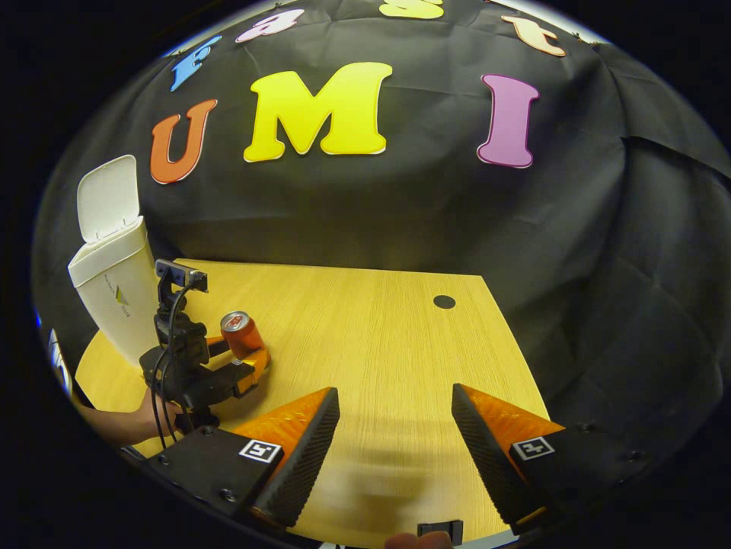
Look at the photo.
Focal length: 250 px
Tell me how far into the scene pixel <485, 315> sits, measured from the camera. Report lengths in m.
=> 0.502 m
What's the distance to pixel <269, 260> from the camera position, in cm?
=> 68.0 cm
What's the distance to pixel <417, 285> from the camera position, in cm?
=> 62.2 cm
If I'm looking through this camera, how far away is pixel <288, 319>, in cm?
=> 50.0 cm
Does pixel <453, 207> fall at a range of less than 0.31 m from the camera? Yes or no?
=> No
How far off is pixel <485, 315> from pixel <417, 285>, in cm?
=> 19.6 cm
